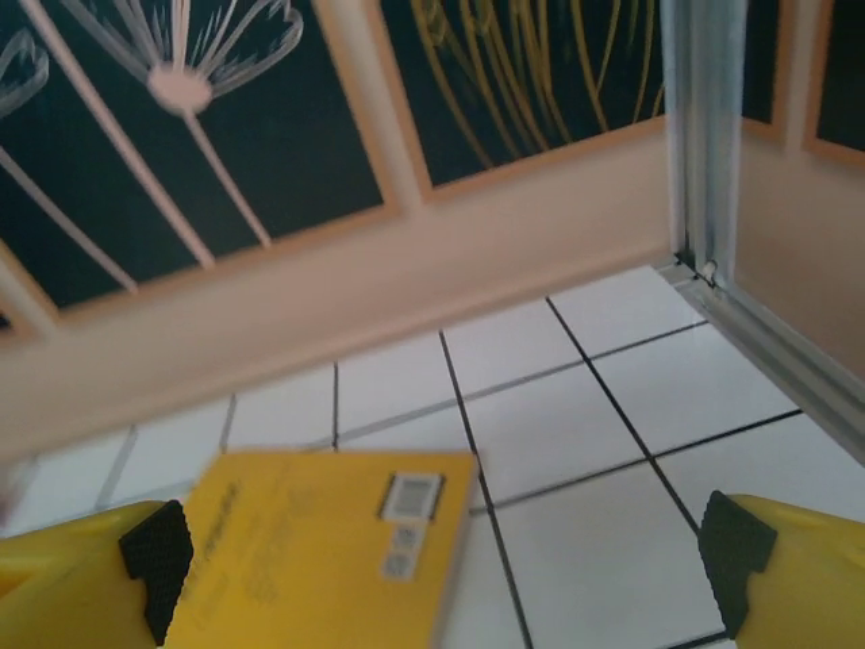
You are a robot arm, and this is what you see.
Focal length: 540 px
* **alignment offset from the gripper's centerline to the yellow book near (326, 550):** left by 6 centimeters, down by 18 centimeters
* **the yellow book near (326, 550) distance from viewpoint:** 31 centimeters
